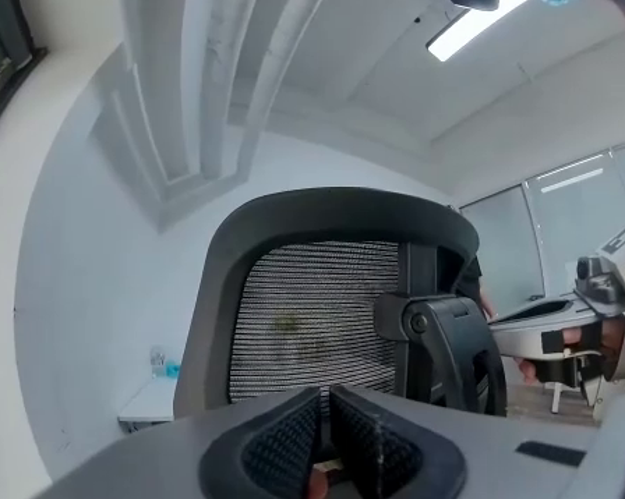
which is nearer, the black pivoting bracket seen at (438, 346) or point (216, 283)
Write null for anything that's not in the picture.
black pivoting bracket seen at (438, 346)

Estimate the camera's range to point (445, 311). Answer in centimetres. Leave out the unit.
11.5

